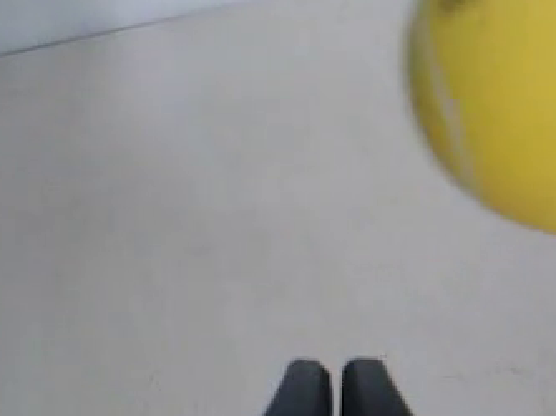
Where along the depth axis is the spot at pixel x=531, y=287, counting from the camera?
The spot at pixel x=531, y=287 sits 37.8 centimeters from the camera.
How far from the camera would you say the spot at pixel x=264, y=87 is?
The spot at pixel x=264, y=87 is at a depth of 65.0 centimeters.
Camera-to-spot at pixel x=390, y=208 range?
The camera is separated from the spot at pixel x=390, y=208 by 46.0 centimeters.
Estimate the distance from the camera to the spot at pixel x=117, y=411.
From the lens, the spot at pixel x=117, y=411 is about 35.3 centimeters away.
